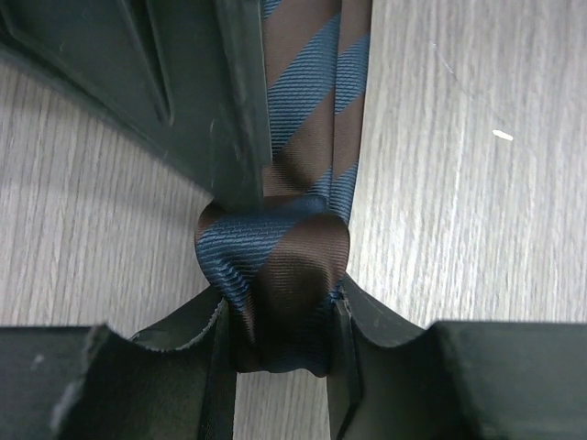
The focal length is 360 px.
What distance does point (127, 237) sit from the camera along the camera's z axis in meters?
0.152

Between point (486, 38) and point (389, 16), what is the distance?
45 mm

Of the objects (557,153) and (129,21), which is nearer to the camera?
(129,21)

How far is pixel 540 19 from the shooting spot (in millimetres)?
163

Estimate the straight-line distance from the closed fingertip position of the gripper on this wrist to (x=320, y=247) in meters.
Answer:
0.042

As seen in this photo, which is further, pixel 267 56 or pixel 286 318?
pixel 267 56

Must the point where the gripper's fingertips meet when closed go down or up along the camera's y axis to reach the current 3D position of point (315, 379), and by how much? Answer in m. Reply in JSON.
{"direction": "down", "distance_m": 0.048}

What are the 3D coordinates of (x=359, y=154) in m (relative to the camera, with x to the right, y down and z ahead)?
(0.027, -0.029, 0.153)

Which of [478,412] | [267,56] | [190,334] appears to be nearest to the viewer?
[478,412]

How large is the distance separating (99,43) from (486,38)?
160 mm

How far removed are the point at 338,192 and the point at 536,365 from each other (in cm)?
12.1

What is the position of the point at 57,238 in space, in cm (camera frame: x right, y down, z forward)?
(-10.0, 0.7, 15.1)

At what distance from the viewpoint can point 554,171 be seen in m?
0.159

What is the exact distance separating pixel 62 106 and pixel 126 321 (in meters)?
0.096

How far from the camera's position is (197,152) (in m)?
0.100

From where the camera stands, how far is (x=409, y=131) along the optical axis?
0.158m

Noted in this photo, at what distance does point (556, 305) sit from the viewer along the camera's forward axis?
156 mm

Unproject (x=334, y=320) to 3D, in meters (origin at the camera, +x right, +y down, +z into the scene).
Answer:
(0.012, 0.030, 0.110)

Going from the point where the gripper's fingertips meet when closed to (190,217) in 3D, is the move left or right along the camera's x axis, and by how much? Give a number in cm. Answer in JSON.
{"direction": "left", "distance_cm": 4.1}

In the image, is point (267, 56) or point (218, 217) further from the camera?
point (267, 56)

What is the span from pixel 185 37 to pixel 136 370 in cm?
7.2

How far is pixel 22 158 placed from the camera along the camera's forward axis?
153mm

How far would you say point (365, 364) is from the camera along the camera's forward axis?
0.071m

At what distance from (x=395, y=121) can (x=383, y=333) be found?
111mm

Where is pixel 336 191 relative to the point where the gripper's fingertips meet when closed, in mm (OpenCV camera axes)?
(21, -31, 2)

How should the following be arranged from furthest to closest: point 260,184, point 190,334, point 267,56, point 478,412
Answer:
point 267,56 → point 260,184 → point 190,334 → point 478,412

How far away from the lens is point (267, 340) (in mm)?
114
